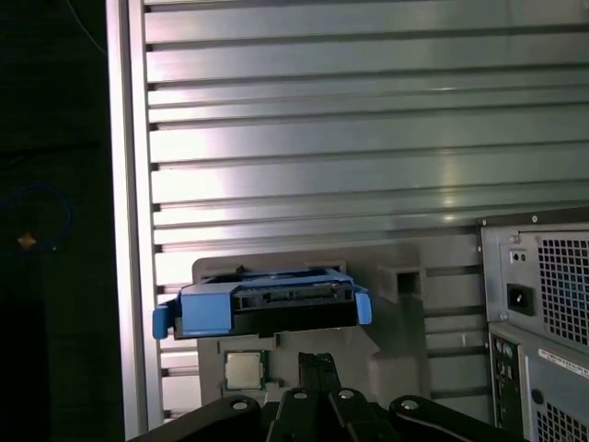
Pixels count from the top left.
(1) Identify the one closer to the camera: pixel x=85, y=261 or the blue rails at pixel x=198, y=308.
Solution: the blue rails at pixel x=198, y=308
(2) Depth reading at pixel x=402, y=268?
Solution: around 31 cm
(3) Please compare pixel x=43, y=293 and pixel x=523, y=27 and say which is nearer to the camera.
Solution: pixel x=523, y=27
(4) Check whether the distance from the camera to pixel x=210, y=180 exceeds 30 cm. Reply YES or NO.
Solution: YES
